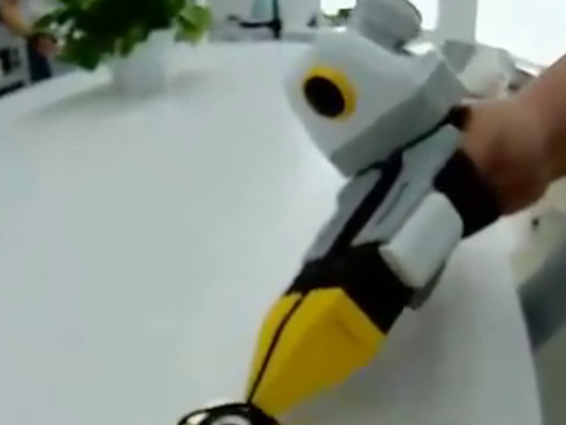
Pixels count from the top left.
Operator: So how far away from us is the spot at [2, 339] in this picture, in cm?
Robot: Its depth is about 16.9 cm.
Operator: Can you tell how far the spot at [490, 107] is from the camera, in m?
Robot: About 0.180 m.
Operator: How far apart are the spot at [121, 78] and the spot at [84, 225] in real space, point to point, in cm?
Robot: roughly 53.7 cm
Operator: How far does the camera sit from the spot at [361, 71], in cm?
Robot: Approximately 15.3 cm.
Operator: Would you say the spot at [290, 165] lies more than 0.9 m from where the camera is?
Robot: no
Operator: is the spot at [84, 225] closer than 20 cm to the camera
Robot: no
